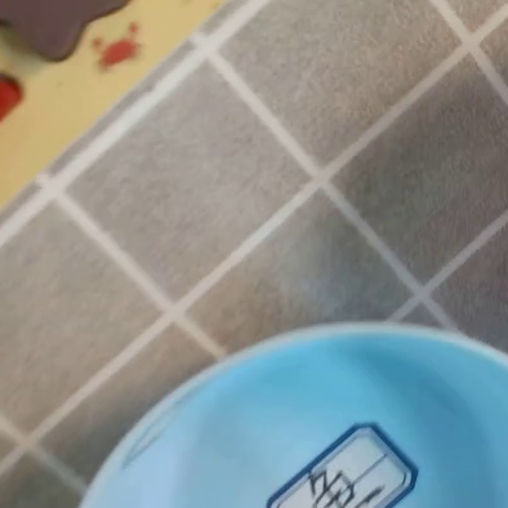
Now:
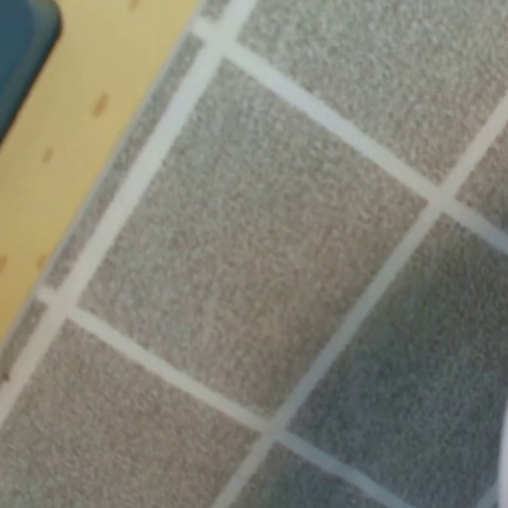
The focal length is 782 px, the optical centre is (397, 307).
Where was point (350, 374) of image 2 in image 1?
[383, 150]
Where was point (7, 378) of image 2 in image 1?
[150, 89]
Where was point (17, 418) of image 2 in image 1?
[148, 121]
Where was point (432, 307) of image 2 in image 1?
[447, 117]
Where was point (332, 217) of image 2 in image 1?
[400, 37]
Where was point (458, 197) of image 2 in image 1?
[480, 46]
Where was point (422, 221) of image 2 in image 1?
[455, 54]
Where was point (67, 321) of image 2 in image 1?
[206, 61]
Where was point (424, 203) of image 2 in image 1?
[460, 43]
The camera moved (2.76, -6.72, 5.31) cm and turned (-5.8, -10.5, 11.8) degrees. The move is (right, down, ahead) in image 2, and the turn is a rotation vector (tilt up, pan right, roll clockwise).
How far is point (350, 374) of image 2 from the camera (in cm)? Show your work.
In image 1: (383, 150)
Lens distortion: small
Without the rotation = (383, 150) rotated by (5.8, 10.5, -11.8) degrees = (486, 55)
Parallax in y = 55 − 374 = -319 px
Pixels from centre = 55 − 307 = -252 px
Depth = (focal length × move down − pixels from centre × move ahead) / parallax = (782 × (-6.72) − (-252) × 5.31) / (-319) = (-5255.04 − (-1338.12)) / (-319) = -3916.92 / (-319) = 12.3 cm
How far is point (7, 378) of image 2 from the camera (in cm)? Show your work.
In image 1: (150, 89)
Lens distortion: small
Without the rotation = (150, 89) rotated by (5.8, 10.5, -11.8) degrees = (249, 54)
Parallax in y = 54 − 378 = -324 px
Pixels from centre = 54 − 307 = -253 px
Depth = (focal length × move down − pixels from centre × move ahead) / parallax = (782 × (-6.72) − (-253) × 5.31) / (-324) = (-5255.04 − (-1343.43)) / (-324) = -3911.61 / (-324) = 12.1 cm
